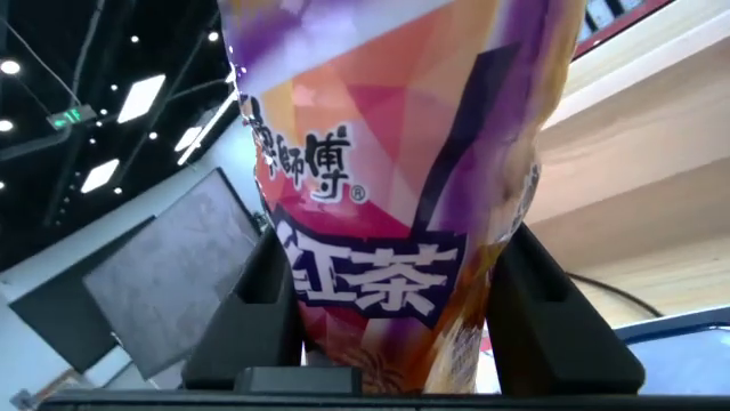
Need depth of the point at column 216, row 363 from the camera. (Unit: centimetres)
6.6

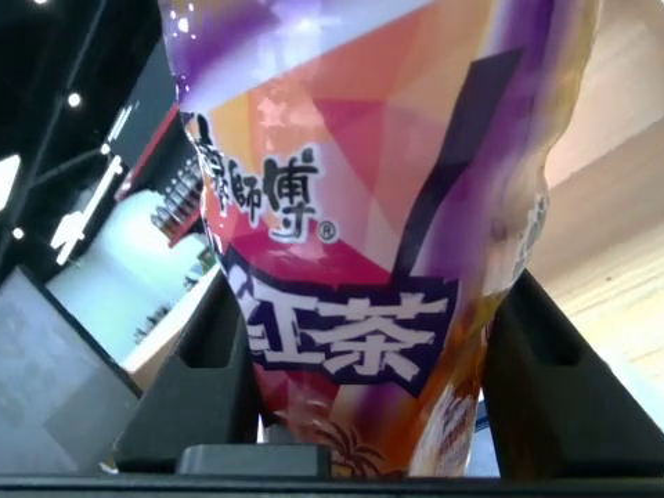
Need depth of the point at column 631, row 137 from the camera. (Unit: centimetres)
37.6

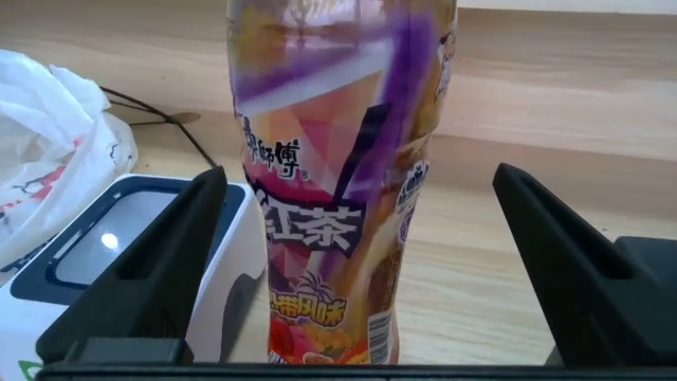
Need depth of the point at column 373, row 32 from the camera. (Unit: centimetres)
7.1

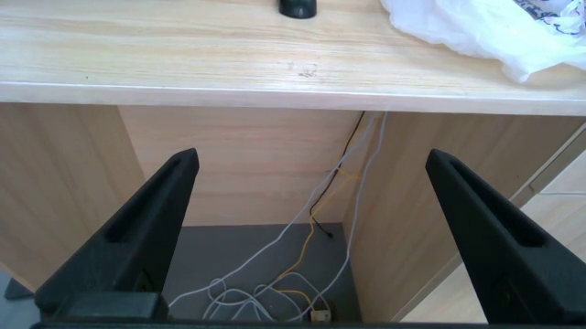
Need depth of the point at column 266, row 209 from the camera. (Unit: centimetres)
120.2

